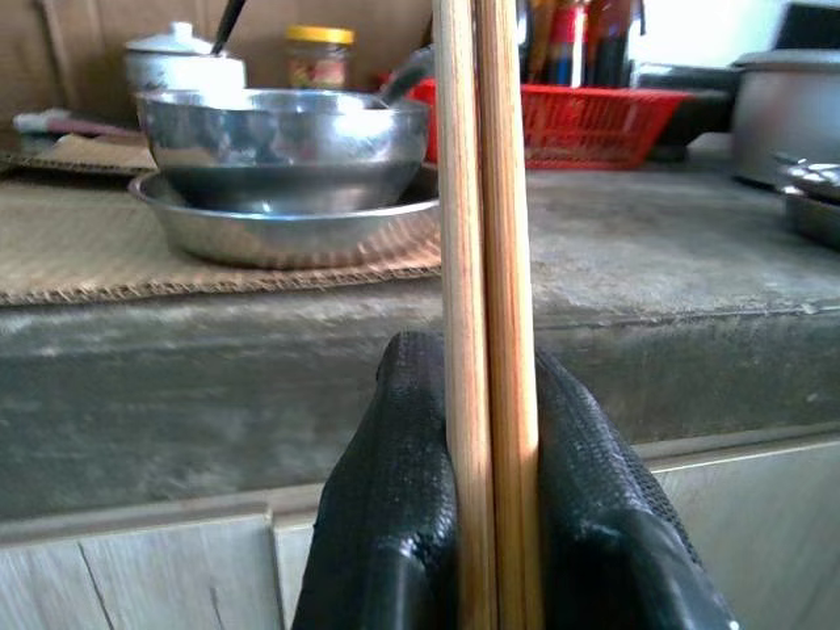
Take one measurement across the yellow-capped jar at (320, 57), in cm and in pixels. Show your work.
Actual span ≈ 6.8 cm
Edge pixels: (288, 57), (349, 57)
Apparent span = 349 − 288 = 61 px
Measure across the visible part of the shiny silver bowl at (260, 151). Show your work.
Actual span ≈ 12.9 cm
Edge pixels: (149, 148), (422, 156)
Apparent span = √((422 − 149)² + (156 − 148)²) = 273 px
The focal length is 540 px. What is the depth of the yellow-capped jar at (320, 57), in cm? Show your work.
Depth = focal length × actual span ÷ apparent span = 540 × 6.8 ÷ 61 = 60.2 cm
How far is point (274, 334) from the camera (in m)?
0.205
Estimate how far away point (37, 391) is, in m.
0.189
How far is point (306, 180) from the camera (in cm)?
24.0
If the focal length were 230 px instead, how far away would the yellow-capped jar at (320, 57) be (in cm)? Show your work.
Depth = focal length × actual span ÷ apparent span = 230 × 6.8 ÷ 61 = 25.6 cm
